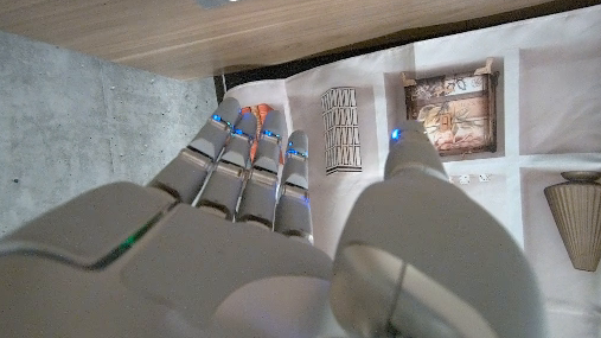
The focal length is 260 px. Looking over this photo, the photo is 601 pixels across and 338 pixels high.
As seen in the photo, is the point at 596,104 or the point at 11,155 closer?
the point at 11,155

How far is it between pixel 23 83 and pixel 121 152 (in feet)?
0.479

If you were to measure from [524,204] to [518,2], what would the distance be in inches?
10.64

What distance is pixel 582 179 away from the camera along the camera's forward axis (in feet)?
1.264

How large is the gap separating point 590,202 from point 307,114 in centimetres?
43.3

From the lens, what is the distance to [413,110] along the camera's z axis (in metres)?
0.414

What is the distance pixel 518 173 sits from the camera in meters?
0.414

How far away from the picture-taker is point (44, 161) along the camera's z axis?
314mm

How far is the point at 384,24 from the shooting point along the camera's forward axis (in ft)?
1.243

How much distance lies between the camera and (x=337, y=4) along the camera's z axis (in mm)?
302

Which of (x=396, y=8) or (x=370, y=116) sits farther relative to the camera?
(x=370, y=116)

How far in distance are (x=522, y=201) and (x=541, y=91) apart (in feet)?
0.499

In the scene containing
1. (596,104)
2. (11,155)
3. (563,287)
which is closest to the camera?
(11,155)

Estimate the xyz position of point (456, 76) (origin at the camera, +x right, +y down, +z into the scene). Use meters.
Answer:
(0.238, -0.131, 0.404)

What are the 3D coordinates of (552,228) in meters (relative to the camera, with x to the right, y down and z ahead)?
(0.380, 0.082, 0.410)

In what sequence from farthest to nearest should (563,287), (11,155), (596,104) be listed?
(563,287), (596,104), (11,155)

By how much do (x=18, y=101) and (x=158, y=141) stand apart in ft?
0.715

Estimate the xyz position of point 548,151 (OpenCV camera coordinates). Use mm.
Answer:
(365, -25, 398)

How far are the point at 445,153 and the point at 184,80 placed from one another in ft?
1.730

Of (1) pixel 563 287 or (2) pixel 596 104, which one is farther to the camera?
(1) pixel 563 287

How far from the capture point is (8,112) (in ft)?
0.922

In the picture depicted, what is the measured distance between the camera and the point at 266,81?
18.81 inches

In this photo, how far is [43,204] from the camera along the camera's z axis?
312mm
